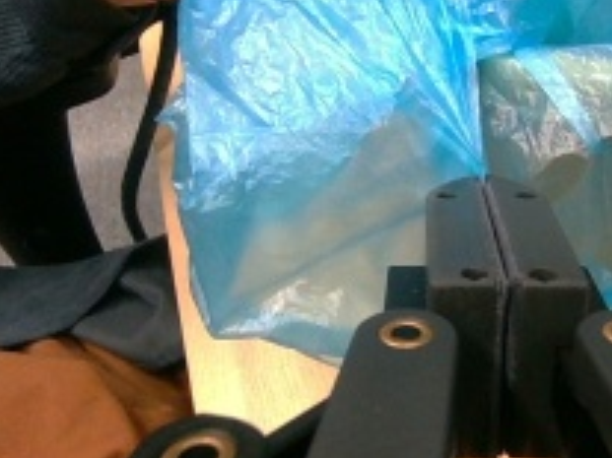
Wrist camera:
Euclidean the bag located at (338, 72)–the surface at (350, 96) (cm): 0.6
the surface at (187, 350) distance to camera (cm): 34.9
distance to the bag located at (338, 72) minus distance to the surface at (495, 438) (cm): 4.6
the surface at (350, 96) vs the surface at (96, 453) closest: surface at (350, 96)
the surface at (347, 226) camera range (cm): 13.1
